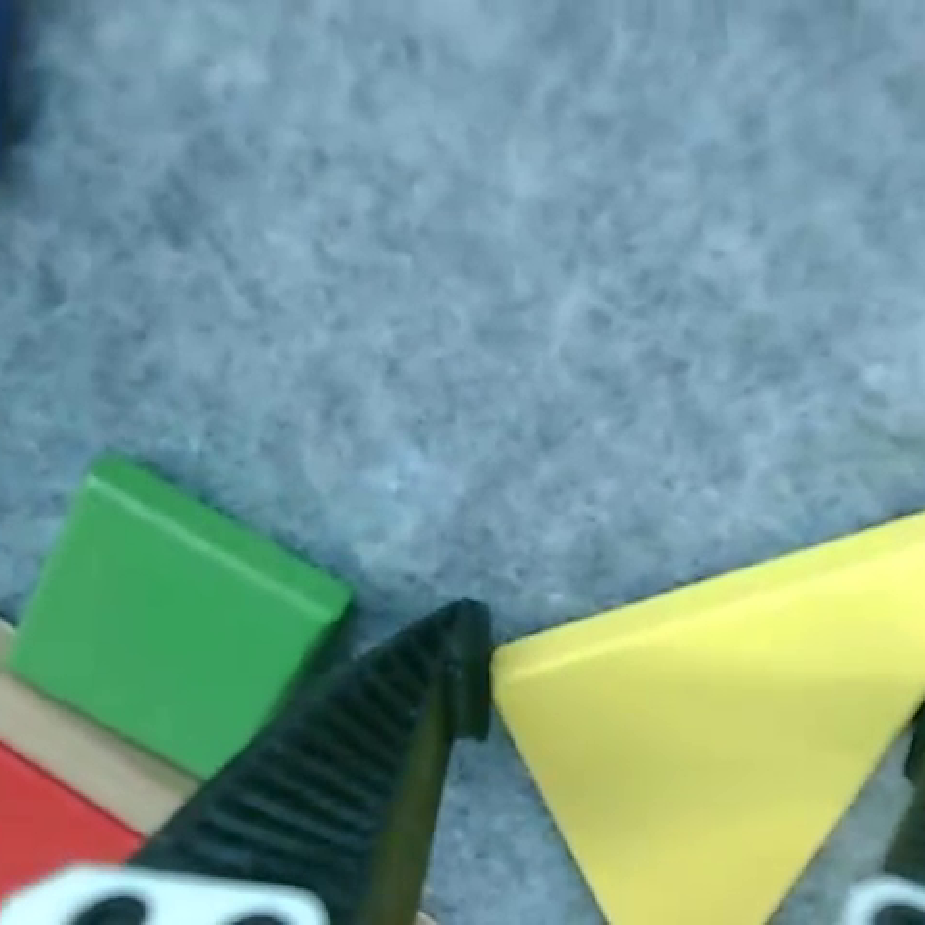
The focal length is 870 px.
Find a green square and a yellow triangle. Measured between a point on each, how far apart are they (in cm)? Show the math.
Green square: pixel (168, 625), depth ~ 11.0 cm
Yellow triangle: pixel (700, 727), depth ~ 11.0 cm
Difference across the image ~ 6.8 cm
Depth difference = 11.0 - 11.0 = 0.0 cm
Distance = sqrt(difference across the image**2 + depth difference**2) = sqrt(6.8**2 + 0.0**2) = 6.8 cm
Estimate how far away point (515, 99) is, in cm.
9.1
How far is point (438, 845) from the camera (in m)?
0.13
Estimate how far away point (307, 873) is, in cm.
7.8
